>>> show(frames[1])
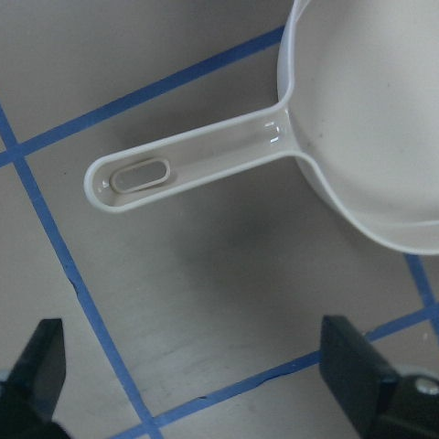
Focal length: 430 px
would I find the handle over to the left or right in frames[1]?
Left.

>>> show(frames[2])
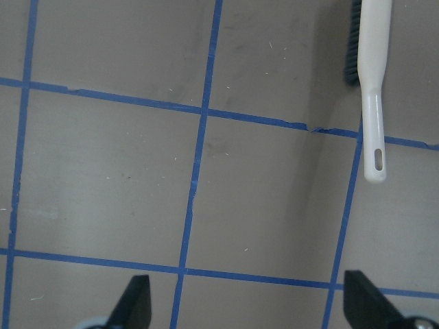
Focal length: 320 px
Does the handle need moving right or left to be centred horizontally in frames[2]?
Left.

